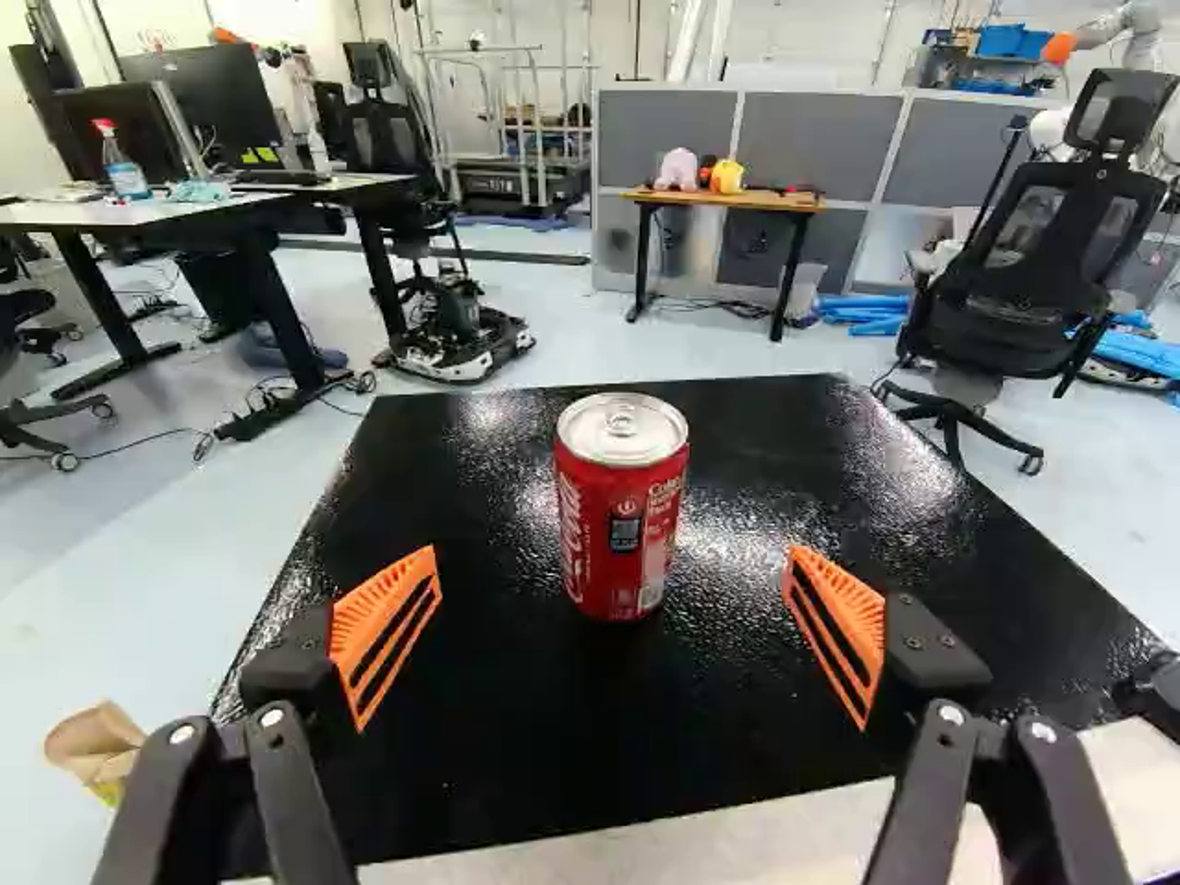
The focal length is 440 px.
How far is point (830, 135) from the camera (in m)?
2.377
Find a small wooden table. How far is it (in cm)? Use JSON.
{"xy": [723, 201], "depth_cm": 218.8}
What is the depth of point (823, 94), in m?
2.269
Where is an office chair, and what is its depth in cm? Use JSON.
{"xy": [1042, 249], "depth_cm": 122.5}
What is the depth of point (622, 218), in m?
2.940
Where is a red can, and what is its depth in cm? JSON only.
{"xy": [625, 507], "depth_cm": 18.2}
